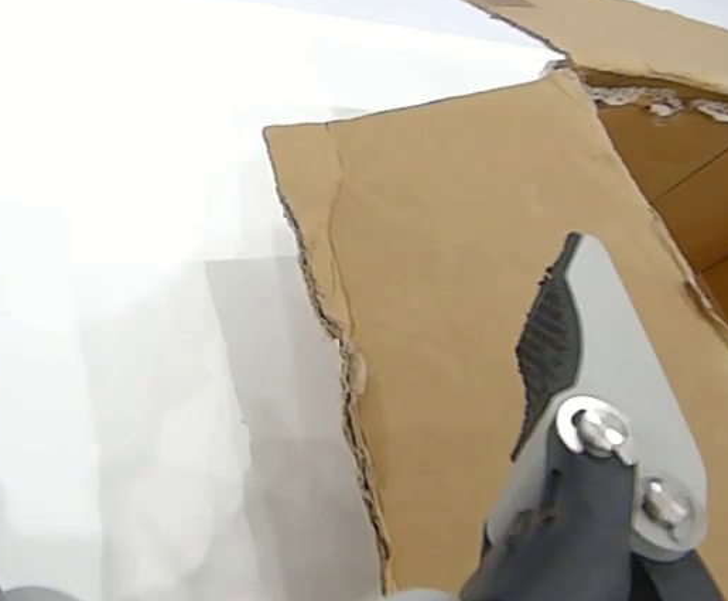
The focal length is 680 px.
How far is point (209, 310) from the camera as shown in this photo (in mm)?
320

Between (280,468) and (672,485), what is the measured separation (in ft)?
0.746

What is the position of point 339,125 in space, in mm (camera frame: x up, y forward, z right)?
(59, 230, -8)

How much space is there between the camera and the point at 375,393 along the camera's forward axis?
0.646ft

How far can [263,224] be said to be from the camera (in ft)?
1.184

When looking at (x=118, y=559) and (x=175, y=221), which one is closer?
(x=118, y=559)

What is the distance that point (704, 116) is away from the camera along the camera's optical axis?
329 millimetres

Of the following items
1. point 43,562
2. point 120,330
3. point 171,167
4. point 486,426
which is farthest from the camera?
point 171,167

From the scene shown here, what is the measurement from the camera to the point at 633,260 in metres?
0.228

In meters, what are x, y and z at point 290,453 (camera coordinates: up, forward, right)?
(-0.067, 0.309, -0.033)

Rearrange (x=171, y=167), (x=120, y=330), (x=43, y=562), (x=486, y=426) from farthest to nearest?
(x=171, y=167) → (x=120, y=330) → (x=43, y=562) → (x=486, y=426)

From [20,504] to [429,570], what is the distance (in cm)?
15.1

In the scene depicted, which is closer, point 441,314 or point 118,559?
point 441,314

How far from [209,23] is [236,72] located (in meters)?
0.043

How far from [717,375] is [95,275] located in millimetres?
237

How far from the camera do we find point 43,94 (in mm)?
323

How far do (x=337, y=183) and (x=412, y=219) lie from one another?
0.026m

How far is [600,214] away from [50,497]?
0.716 ft

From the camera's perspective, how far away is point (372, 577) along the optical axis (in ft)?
0.992

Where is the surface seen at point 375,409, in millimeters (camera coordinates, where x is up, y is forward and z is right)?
(-29, 195, 3)

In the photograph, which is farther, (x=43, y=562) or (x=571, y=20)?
(x=571, y=20)

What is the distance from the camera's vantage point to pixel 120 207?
1.045 feet

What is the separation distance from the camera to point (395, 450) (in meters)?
0.193
